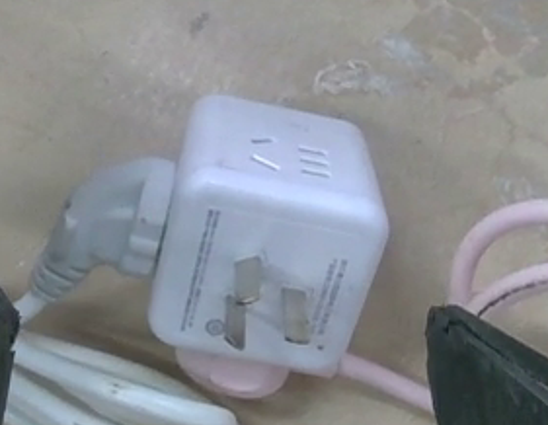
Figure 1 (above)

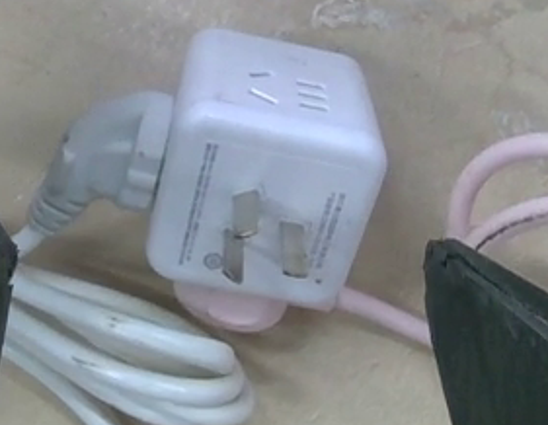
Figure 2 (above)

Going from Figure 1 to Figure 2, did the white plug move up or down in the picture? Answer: up
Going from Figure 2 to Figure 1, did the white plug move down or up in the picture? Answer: down
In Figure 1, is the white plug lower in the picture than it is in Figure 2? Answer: yes
